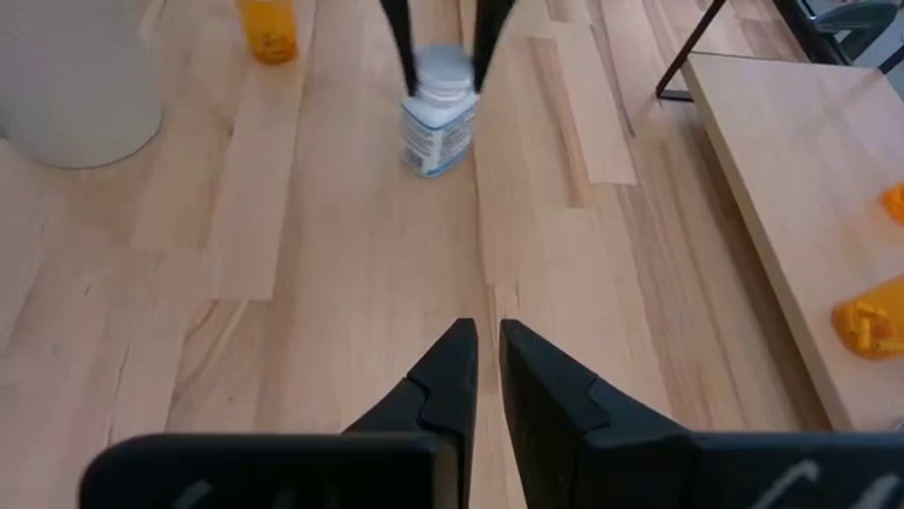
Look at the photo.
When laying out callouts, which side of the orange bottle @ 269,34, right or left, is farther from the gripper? Left.
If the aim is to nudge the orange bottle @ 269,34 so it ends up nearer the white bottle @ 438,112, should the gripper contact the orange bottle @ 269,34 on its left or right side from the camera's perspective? Left.
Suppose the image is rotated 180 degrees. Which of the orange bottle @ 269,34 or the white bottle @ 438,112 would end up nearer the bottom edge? The orange bottle.
